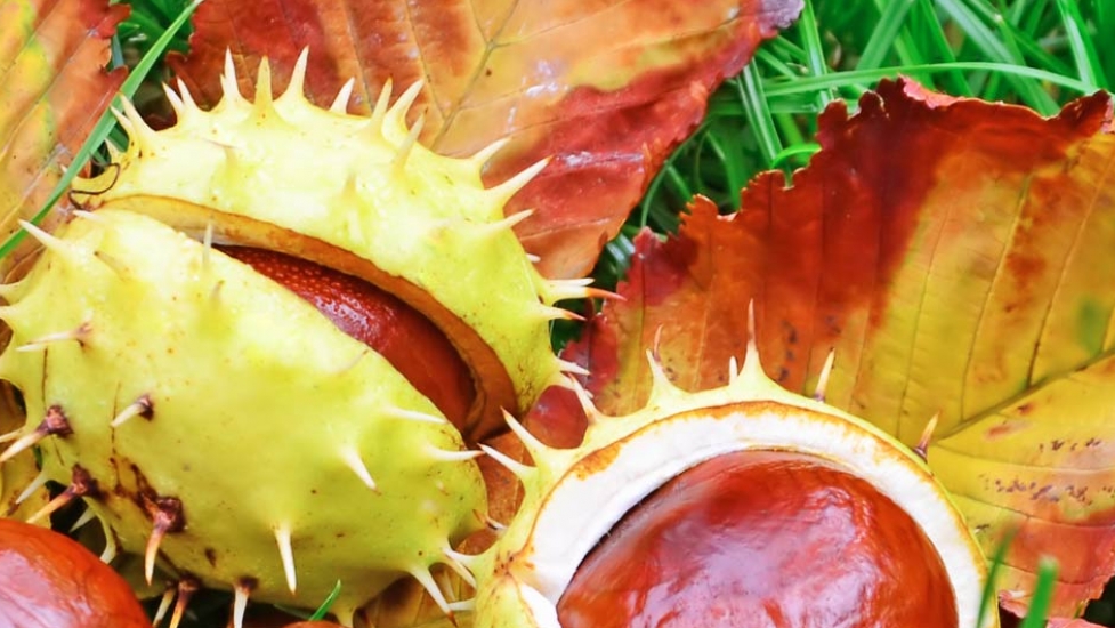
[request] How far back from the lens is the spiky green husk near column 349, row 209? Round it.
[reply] Approx. 0.21 m
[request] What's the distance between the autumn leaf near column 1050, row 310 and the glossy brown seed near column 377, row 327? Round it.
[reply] Approx. 0.06 m
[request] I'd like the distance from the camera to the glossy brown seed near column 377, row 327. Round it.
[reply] Approx. 0.21 m
